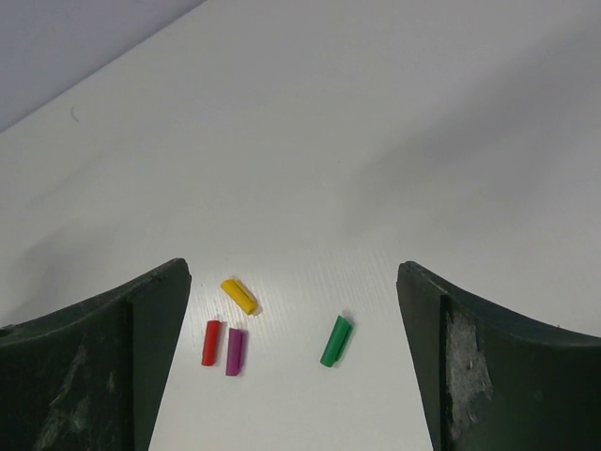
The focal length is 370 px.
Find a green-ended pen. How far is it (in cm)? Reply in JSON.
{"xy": [343, 328], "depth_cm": 30.7}
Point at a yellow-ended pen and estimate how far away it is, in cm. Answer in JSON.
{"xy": [232, 287], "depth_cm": 35.4}
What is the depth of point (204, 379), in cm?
34.7
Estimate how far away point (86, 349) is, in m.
0.077
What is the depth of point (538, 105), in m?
0.308
